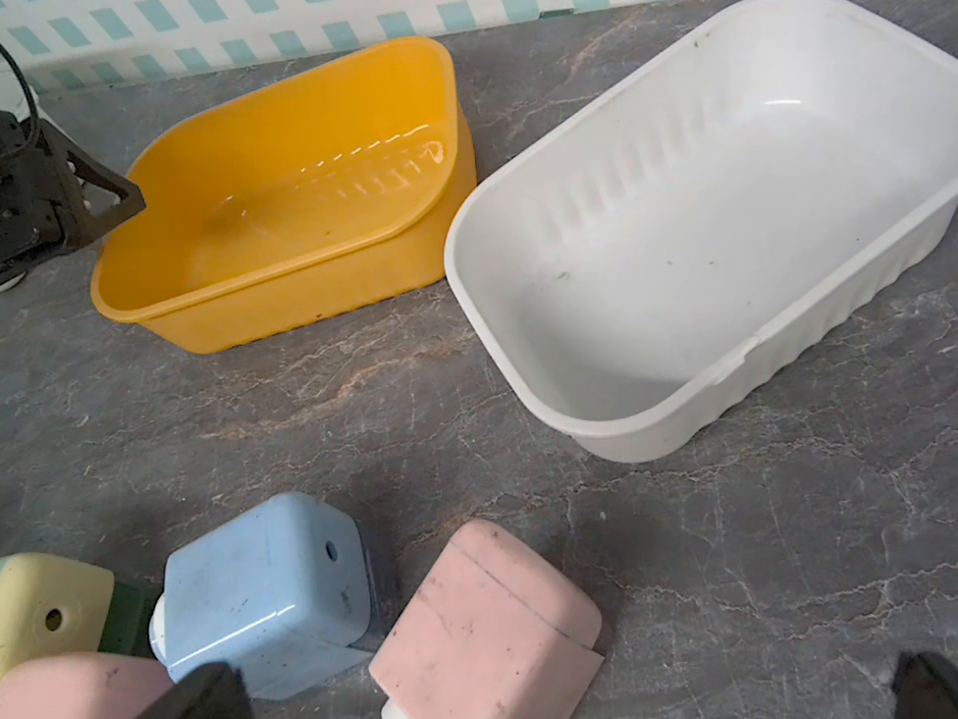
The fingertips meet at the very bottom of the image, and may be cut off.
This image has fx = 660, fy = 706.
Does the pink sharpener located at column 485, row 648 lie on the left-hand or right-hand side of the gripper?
Left, as far as I can tell.
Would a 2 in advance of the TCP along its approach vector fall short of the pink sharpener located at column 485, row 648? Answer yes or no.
Yes.
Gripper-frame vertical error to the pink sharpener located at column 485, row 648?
Go 3.9 in down.
